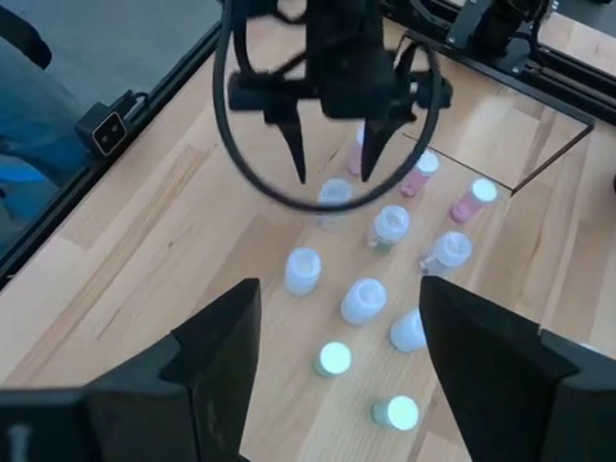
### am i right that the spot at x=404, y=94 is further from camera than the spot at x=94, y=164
no

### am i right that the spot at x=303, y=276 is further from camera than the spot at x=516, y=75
no

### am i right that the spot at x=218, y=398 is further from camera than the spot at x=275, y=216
no

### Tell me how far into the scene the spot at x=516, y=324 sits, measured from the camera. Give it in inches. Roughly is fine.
3

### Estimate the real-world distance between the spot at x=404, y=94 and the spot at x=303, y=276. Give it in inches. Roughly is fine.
7

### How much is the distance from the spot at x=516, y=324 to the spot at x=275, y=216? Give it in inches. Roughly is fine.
18

